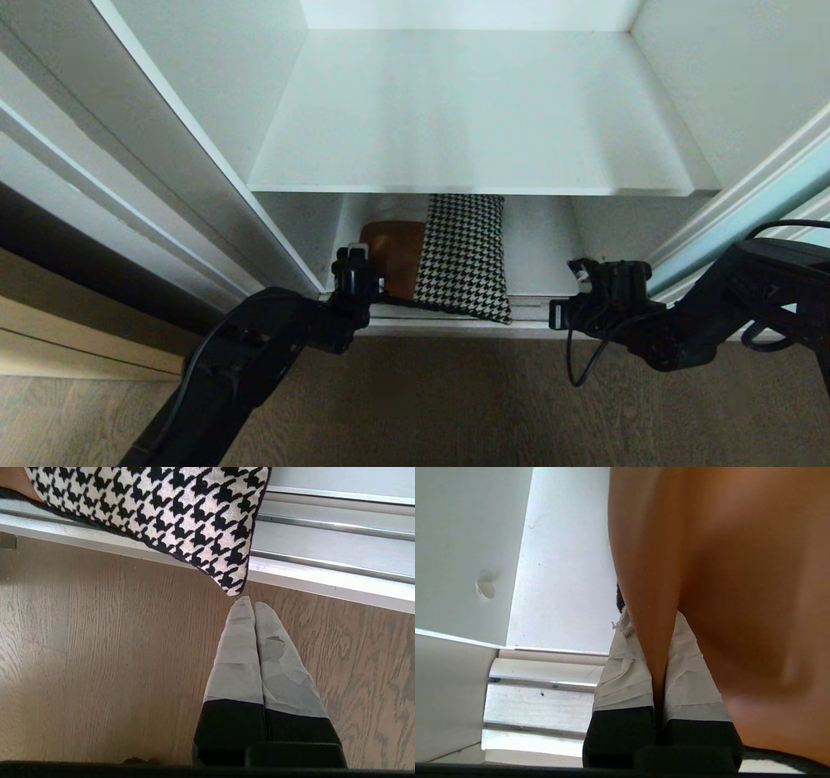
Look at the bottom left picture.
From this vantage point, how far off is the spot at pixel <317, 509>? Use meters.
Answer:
Around 0.276 m.
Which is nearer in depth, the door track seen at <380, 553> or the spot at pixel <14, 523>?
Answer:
The door track seen at <380, 553>.
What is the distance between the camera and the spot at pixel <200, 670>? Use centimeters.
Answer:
Around 44.7 cm.
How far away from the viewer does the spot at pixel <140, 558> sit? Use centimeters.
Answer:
Around 45.8 cm.
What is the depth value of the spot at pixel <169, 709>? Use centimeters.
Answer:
Around 48.4 cm.
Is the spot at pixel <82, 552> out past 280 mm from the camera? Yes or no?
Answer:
Yes.
